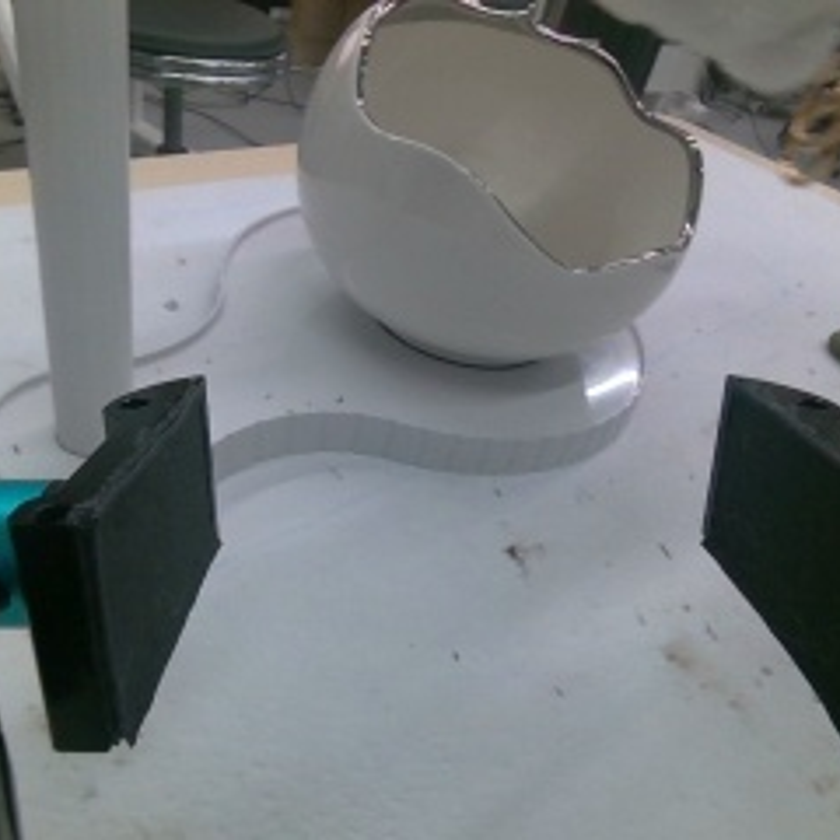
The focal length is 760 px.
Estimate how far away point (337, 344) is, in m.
0.27
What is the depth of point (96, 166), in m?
0.16
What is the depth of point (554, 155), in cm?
30.0
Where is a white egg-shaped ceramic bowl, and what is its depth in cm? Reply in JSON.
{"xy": [484, 106], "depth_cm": 29.6}
